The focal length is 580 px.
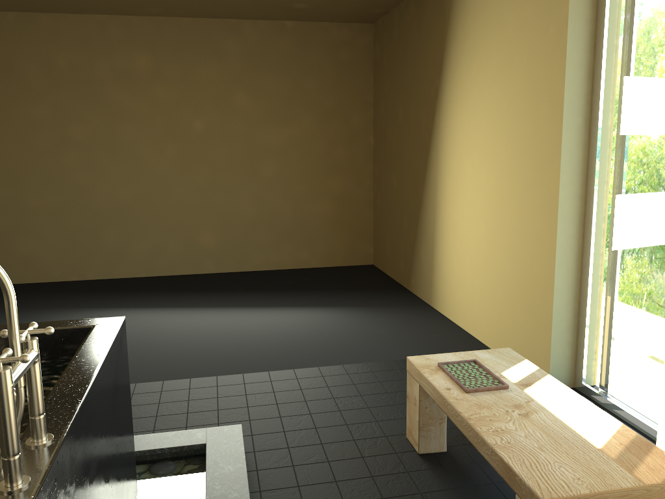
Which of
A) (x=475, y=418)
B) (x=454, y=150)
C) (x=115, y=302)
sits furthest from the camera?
(x=115, y=302)

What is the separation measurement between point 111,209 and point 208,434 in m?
3.98

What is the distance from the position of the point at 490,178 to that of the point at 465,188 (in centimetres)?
38

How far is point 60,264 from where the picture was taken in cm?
596

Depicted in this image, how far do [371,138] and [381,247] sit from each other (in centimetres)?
122

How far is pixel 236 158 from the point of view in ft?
20.2

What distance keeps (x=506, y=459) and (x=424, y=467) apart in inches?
30.0

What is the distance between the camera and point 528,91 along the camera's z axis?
10.8 ft

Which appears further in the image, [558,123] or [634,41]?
[558,123]

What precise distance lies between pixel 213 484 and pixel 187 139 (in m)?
4.43

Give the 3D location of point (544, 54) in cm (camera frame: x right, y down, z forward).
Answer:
(115, -100, 311)

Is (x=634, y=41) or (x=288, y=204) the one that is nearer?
(x=634, y=41)

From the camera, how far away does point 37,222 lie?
19.2ft

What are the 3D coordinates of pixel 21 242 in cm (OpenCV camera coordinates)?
(-316, 1, 585)

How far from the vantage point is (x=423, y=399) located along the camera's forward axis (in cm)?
252

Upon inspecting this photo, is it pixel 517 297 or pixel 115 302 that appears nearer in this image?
pixel 517 297

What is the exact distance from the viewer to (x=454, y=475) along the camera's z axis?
2.39 meters

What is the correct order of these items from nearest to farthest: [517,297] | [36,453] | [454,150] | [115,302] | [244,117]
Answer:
[36,453] → [517,297] → [454,150] → [115,302] → [244,117]

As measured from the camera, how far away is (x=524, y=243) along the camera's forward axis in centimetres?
340

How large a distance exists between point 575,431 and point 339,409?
4.42ft

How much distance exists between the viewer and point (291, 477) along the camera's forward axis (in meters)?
2.39

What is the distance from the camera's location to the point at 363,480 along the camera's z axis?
7.77 feet

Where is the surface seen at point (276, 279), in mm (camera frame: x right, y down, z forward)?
(-575, 403, 5963)
